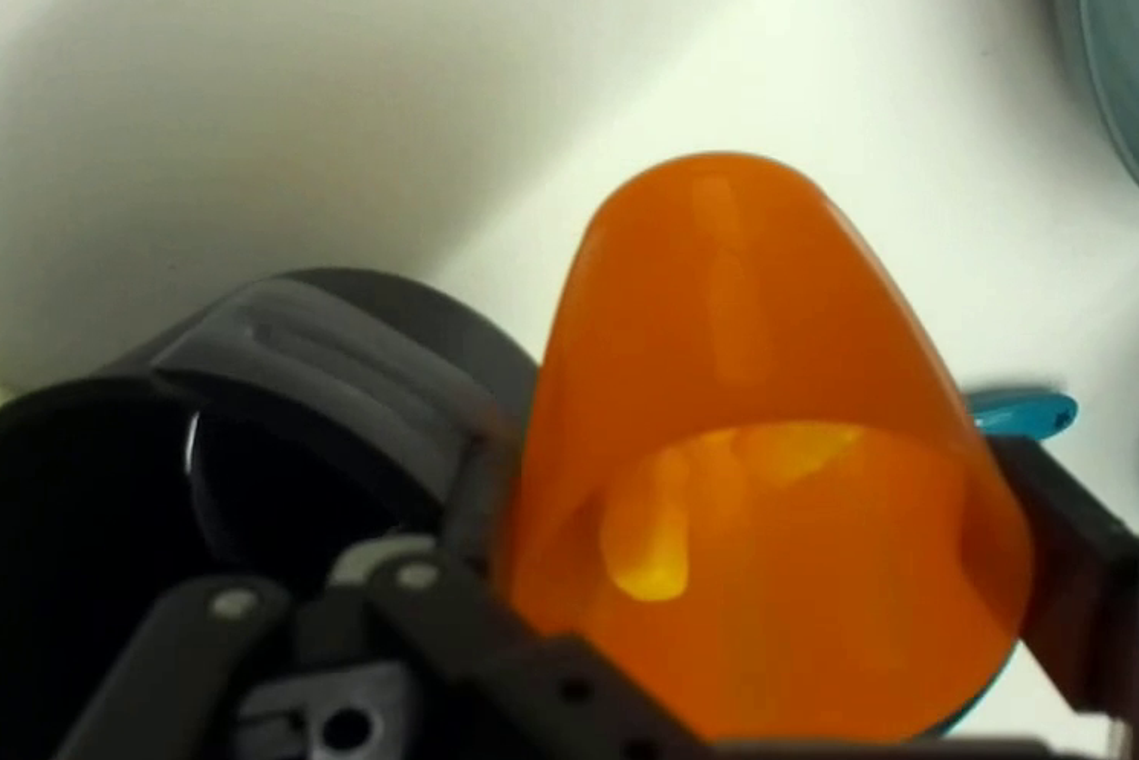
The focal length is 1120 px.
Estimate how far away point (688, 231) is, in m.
0.170
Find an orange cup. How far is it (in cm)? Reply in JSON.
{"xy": [736, 314], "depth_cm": 15.2}
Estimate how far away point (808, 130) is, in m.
0.283
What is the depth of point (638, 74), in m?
0.261
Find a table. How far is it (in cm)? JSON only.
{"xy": [843, 58], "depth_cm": 27.6}
